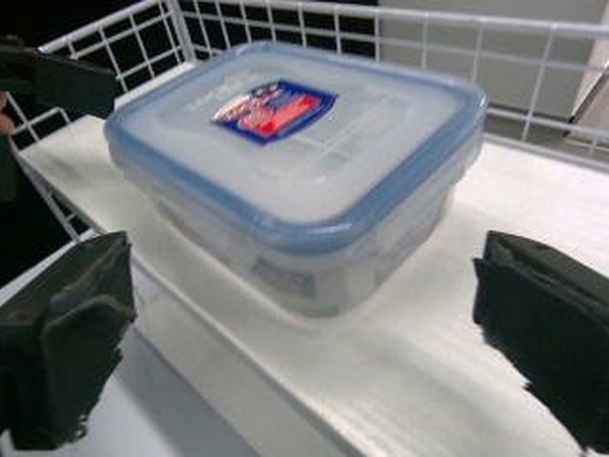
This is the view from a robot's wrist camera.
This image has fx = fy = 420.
* **pixel 353,212 vs pixel 509,75 nearer:** pixel 353,212
* **depth separation pixel 333,435 to pixel 545,221:** 5 cm
* **camera-to-pixel 294,65 distance:** 18 cm
* **pixel 543,362 range from camera:** 7 cm
